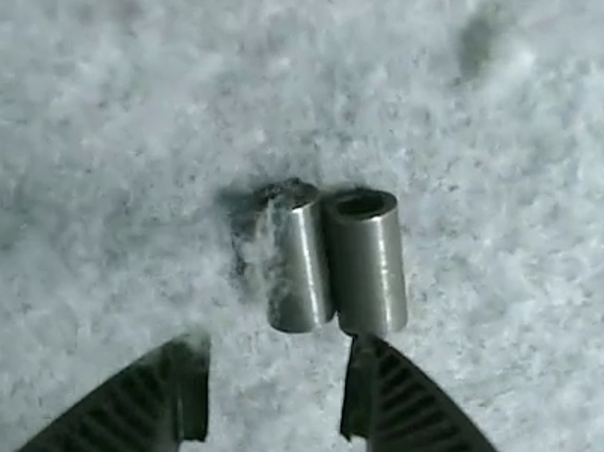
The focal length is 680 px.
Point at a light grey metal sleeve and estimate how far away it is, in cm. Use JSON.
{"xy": [362, 229], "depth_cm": 15.6}
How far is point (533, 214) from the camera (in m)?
0.170
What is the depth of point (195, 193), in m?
0.169
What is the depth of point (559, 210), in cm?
16.9
